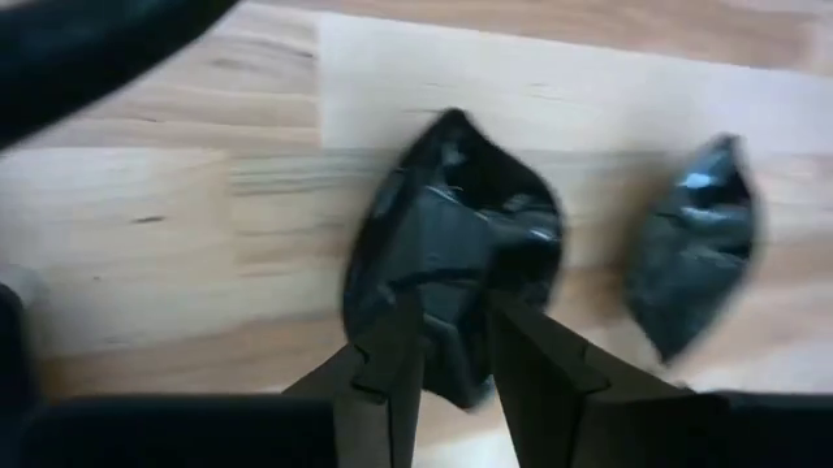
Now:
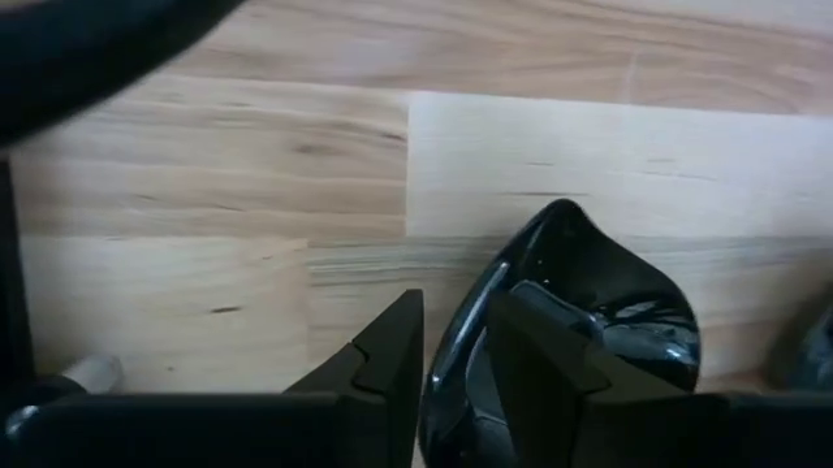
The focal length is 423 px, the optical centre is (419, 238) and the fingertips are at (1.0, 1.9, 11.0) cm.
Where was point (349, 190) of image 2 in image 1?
[265, 104]
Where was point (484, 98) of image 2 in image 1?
[384, 22]
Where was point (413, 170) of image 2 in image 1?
[323, 87]
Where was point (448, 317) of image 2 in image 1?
[359, 221]
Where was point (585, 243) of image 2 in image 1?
[473, 152]
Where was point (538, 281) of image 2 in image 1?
[436, 186]
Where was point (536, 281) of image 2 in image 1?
[435, 186]
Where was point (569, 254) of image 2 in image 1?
[460, 161]
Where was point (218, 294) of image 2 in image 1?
[141, 204]
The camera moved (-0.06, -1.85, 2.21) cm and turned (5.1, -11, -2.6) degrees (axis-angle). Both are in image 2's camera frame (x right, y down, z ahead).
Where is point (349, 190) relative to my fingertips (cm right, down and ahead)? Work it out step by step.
In image 1: (265, 104)
Lens distortion: small
With the camera's turn undone = (265, 104) rotated by (-5.1, 11, 2.6) degrees = (359, 145)
Disparity in y = 145 - 190 = -45 px
Pixels from centre = 145 - 238 = -93 px
Depth = (focal length * move down - pixels from centre * move ahead) / disparity = (423 * (-1.85) - (-93) * 2.21) / (-45) = (-782.55 - (-205.53)) / (-45) = -577.02 / (-45) = 12.8 cm
Right of the camera = (x - centre x) * depth / focal length = (349 - 419) * 12.8 / 423 = -2.1 cm
Down from the camera = (y - centre y) * depth / focal length = (190 - 238) * 12.8 / 423 = -1.5 cm
Offset = (right, down, depth) - fingertips = (-2.1, -1.5, 12.8) - (1.0, 1.9, 11.0) = (-3.1, -3.4, 1.8) cm
Between the fingers? no
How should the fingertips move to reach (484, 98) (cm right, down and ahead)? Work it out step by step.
In image 1: (384, 22)
Lens distortion: small
With the camera's turn undone = (384, 22) rotated by (-5.1, 11, 2.6) degrees = (474, 67)
Disparity in y = 67 - 98 = -31 px
Pixels from centre = 67 - 238 = -171 px
Depth = (focal length * move down - pixels from centre * move ahead) / disparity = (423 * (-1.85) - (-171) * 2.21) / (-31) = (-782.55 - (-377.91)) / (-31) = -404.64 / (-31) = 13.1 cm
Right of the camera = (x - centre x) * depth / focal length = (484 - 419) * 13.1 / 423 = 2.0 cm
Down from the camera = (y - centre y) * depth / focal length = (98 - 238) * 13.1 / 423 = -4.3 cm
Offset = (right, down, depth) - fingertips = (2.0, -4.3, 13.1) - (1.0, 1.9, 11.0) = (1.0, -6.2, 2.1) cm
Between the fingers? no
